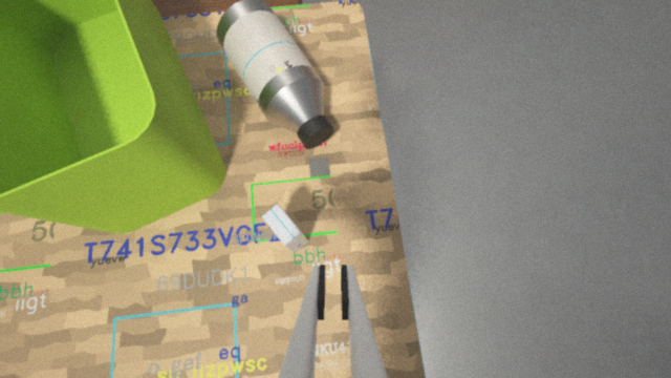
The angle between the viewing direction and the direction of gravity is 15 deg.
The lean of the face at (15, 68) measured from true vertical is 0 deg.
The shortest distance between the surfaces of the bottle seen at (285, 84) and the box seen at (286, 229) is 5.9 centimeters.
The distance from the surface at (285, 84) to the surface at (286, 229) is 11.7 centimeters.
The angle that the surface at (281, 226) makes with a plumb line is 90 deg.
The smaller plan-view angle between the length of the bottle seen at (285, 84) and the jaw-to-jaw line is 58 deg.
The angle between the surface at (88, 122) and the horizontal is 0 deg.
